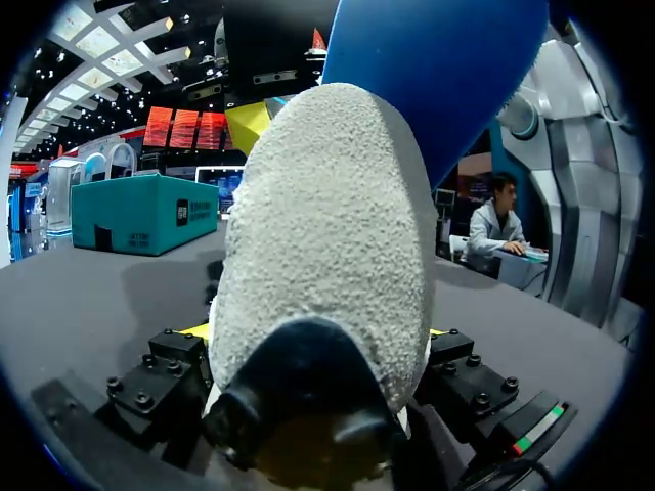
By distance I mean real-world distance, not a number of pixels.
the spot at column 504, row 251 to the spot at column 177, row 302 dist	1.40 m
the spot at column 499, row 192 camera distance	1.11 m
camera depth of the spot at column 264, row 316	0.05 m
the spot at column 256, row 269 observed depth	0.05 m
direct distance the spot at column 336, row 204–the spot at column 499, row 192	1.69 m
